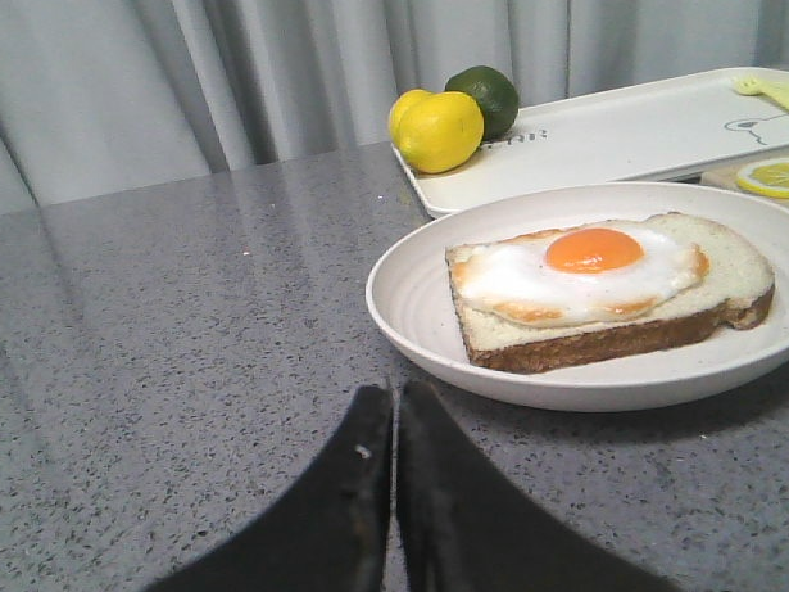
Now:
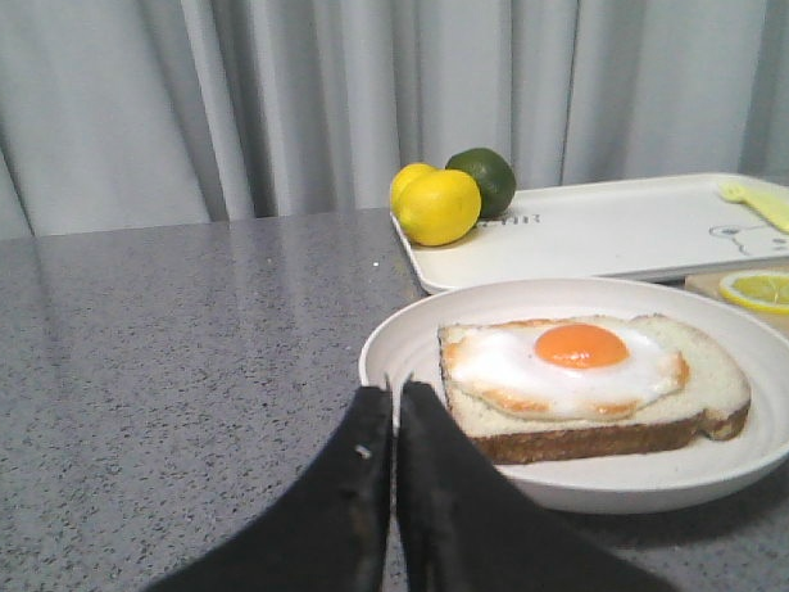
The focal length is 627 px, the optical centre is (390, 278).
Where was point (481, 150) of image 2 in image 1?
[480, 69]
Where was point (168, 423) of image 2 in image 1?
[183, 369]
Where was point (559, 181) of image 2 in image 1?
[565, 94]
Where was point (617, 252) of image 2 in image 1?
[629, 157]
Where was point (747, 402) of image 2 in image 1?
[771, 287]
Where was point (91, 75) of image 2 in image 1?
[70, 34]
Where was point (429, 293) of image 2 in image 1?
[434, 218]
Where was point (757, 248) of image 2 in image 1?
[776, 137]
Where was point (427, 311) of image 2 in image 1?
[434, 235]
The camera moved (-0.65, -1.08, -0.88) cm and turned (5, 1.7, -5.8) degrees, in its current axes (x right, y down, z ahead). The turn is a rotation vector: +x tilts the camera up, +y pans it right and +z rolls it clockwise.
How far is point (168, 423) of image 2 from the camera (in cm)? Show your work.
In image 1: (183, 369)
Lens distortion: small
Corrected for the turn = (183, 369) rotated by (-5, -1.7, 5.8) degrees = (148, 404)
Parallax in x = 148 - 168 = -20 px
Pixels from centre = 148 - 390 = -242 px
Depth = (focal length · move right - pixels from centre · move ahead) / parallax = (627 · (-0.65) - (-242) · (-0.88)) / (-20) = (-407.55 - 212.96) / (-20) = -620.51 / (-20) = 31.0 cm
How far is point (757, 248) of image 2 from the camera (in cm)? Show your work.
In image 1: (776, 137)
Lens distortion: small
Corrected for the turn = (776, 137) rotated by (-5, -1.7, 5.8) degrees = (755, 233)
Parallax in y = 233 - 248 = -15 px
Pixels from centre = 233 - 278 = -45 px
Depth = (focal length · move down - pixels from centre · move ahead) / parallax = (627 · (-1.08) - (-45) · (-0.88)) / (-15) = (-677.16 - 39.6) / (-15) = -716.76 / (-15) = 47.8 cm
